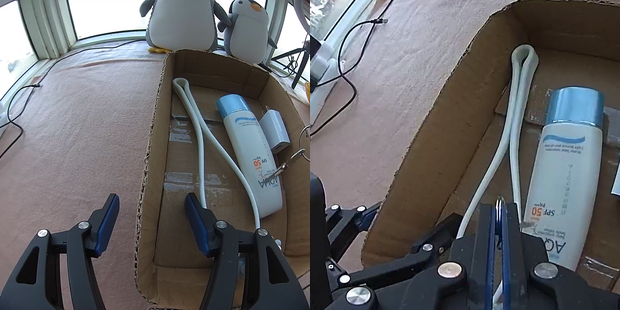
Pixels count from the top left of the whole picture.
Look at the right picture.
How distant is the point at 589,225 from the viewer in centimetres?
18.8

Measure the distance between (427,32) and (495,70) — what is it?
181 millimetres

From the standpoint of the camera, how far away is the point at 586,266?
178 millimetres

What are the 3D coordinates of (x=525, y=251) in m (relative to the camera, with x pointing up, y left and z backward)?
(-0.033, -0.020, -0.094)

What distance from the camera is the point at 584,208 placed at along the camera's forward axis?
0.17 m

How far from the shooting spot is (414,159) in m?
0.23

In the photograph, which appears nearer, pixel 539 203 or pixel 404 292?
pixel 404 292

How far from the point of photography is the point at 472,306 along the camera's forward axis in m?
0.07

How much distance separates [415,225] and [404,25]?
0.33 m

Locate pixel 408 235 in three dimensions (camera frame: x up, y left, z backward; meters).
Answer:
(-0.068, 0.049, -0.240)

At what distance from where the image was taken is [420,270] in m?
0.18

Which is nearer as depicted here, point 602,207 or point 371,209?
point 602,207

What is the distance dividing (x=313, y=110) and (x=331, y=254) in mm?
341

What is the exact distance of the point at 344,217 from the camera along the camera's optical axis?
0.23 m

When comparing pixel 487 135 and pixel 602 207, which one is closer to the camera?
pixel 602 207

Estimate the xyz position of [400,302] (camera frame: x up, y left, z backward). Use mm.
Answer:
(-42, 19, -75)

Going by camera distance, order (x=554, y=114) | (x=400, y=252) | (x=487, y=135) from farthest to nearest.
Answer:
(x=487, y=135), (x=400, y=252), (x=554, y=114)

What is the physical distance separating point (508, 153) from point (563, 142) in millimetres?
64

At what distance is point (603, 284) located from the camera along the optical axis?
0.17 m

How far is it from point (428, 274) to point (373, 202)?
25.7 centimetres

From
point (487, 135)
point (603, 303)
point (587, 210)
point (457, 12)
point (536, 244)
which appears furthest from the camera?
point (457, 12)

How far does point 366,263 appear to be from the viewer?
0.21 metres

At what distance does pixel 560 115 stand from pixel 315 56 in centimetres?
44.7
